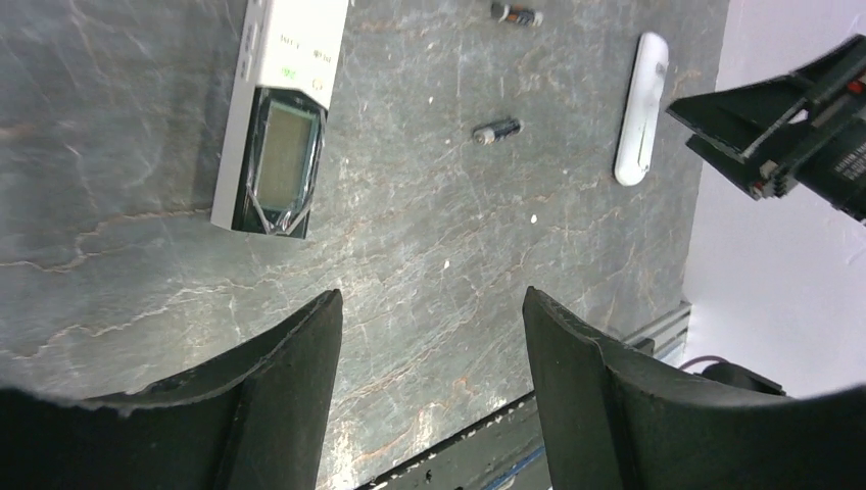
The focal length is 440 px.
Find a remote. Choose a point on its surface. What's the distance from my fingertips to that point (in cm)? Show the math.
Where the fingertips would meet: at (433, 303), depth ≈ 14.9 cm
Remote: at (651, 63), depth ≈ 41.0 cm
Ahead = object depth - fingertip depth = 41.0 - 14.9 = 26.1 cm
Right of the fingertips ≈ 20.1 cm
Down from the fingertips ≈ -19.0 cm
Straight-line distance = √(ahead² + right² + down²) = √(26.1² + 20.1² + (-19.0)²) = 38.0 cm
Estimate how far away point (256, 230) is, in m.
0.15
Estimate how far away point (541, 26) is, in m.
0.30
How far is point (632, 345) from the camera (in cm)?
55.6
